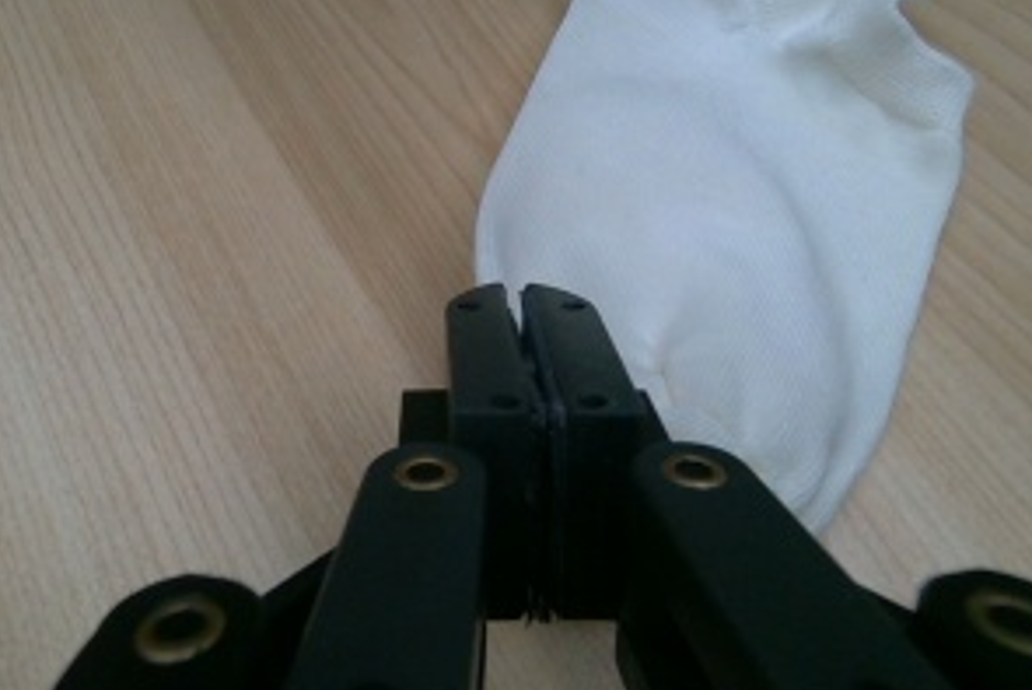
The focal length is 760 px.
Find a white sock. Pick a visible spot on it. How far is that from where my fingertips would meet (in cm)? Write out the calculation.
Where the fingertips would meet: at (513, 338), depth ≈ 11.2 cm
White sock: at (718, 190), depth ≈ 13.1 cm
Ahead = object depth − fingertip depth = 13.1 − 11.2 = 1.9 cm
Right of the fingertips ≈ 3.7 cm
Down from the fingertips ≈ -2.4 cm
Distance = √(ahead² + right² + down²) = √(1.9² + 3.7² + (-2.4)²) = 4.8 cm
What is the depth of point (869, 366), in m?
0.123
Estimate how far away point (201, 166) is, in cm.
14.9
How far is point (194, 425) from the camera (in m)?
0.124
